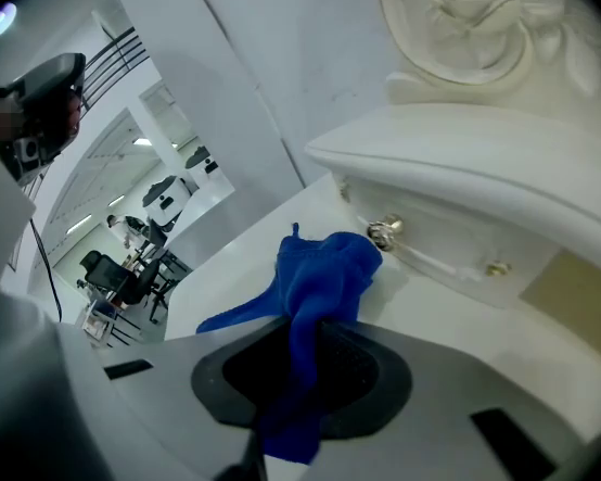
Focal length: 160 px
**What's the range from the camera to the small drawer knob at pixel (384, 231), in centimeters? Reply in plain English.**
Close to 9.7 cm.

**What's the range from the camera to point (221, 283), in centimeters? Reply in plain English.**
Close to 21.4 cm.

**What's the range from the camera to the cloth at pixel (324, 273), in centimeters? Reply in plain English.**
Close to 10.0 cm.

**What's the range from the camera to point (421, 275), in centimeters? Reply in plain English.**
Close to 10.7 cm.

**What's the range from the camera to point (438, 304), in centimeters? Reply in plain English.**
Close to 8.9 cm.

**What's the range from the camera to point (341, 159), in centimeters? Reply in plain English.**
Close to 9.3 cm.

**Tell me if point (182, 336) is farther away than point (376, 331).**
Yes

